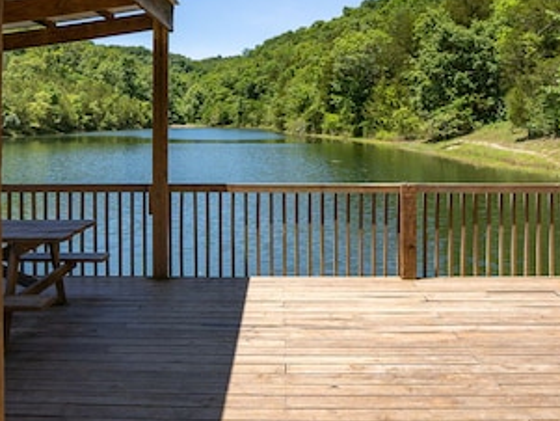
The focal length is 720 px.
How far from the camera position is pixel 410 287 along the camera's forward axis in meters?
6.15

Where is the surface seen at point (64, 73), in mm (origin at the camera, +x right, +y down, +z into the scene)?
(-19949, -12634, 65958)

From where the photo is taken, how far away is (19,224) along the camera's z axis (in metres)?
5.35

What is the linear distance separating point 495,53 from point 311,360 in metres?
39.5

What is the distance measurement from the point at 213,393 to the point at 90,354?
1.04 m

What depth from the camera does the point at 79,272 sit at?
24.2 feet

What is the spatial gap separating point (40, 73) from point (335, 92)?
25654mm

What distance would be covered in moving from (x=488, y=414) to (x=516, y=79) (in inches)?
1313

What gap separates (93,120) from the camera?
63.4m

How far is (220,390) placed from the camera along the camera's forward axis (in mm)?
3667

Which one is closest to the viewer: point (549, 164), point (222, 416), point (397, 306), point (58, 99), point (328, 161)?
point (222, 416)

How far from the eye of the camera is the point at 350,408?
11.2 ft

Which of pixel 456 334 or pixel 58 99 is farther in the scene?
pixel 58 99

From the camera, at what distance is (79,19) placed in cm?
619

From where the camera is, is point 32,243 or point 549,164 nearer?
point 32,243

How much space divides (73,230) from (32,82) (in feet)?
187

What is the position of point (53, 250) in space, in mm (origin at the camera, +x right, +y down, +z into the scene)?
(-1697, 298, 5356)

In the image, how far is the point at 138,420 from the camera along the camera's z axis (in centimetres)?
327

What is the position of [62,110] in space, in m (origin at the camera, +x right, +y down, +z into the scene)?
(-17.37, -7.94, 56.98)

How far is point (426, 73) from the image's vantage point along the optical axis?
41.8 meters

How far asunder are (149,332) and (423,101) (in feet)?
129

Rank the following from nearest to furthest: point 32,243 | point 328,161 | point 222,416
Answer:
point 222,416, point 32,243, point 328,161

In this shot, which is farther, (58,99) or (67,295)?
(58,99)
